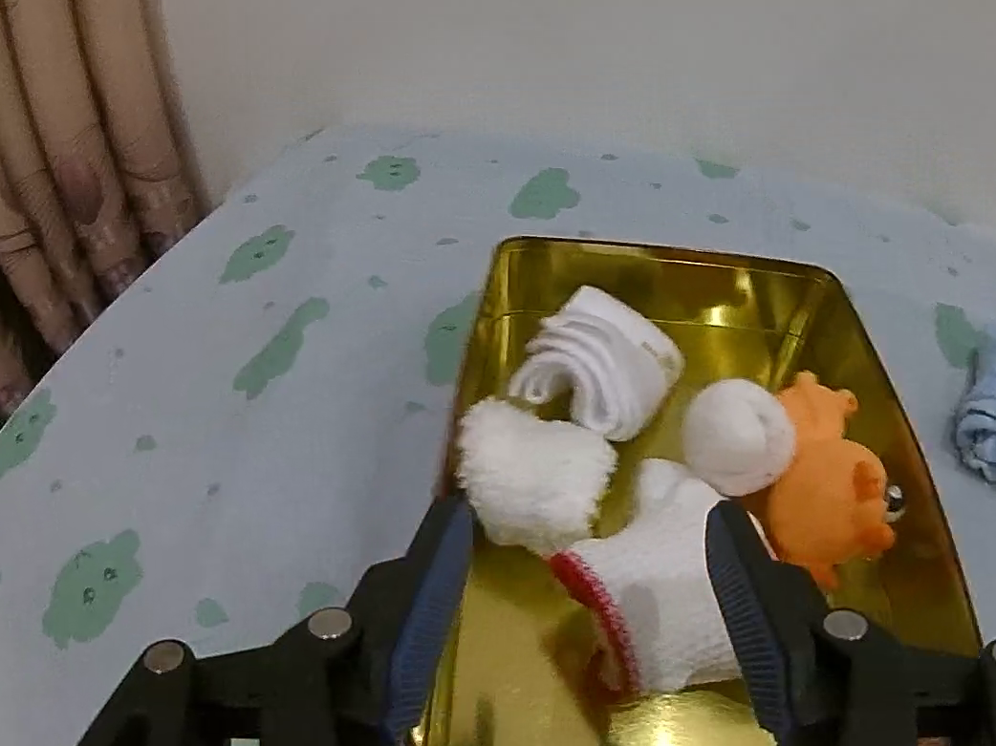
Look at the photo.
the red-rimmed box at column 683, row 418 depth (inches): Not in this picture.
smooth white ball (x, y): column 736, row 439
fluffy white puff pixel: column 535, row 482
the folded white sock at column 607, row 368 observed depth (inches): 8.8
